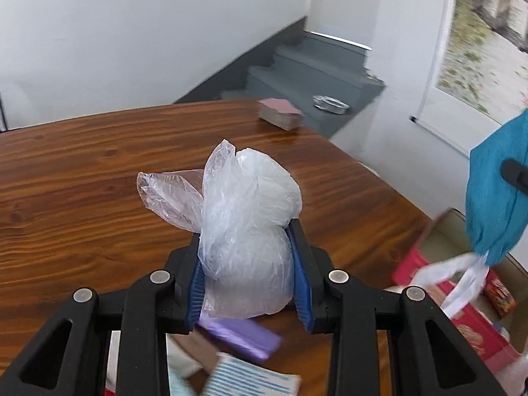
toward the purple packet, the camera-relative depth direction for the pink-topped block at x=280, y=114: closer
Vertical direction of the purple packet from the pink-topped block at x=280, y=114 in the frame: down
